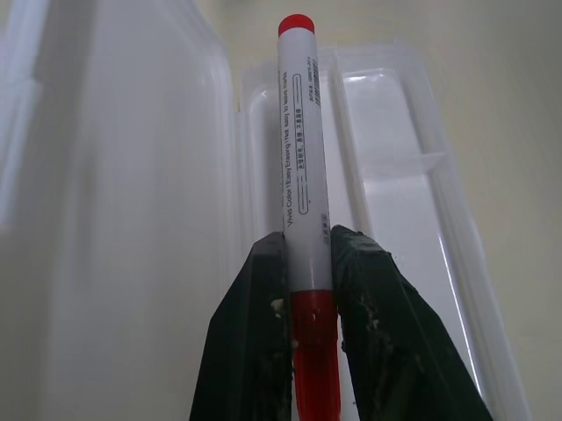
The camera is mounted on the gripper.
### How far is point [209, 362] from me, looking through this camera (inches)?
2.4in

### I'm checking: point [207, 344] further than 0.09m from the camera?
no

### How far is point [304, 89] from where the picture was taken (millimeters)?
110mm

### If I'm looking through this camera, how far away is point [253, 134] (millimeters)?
166mm

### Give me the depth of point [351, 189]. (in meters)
0.156m

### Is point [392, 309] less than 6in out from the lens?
yes

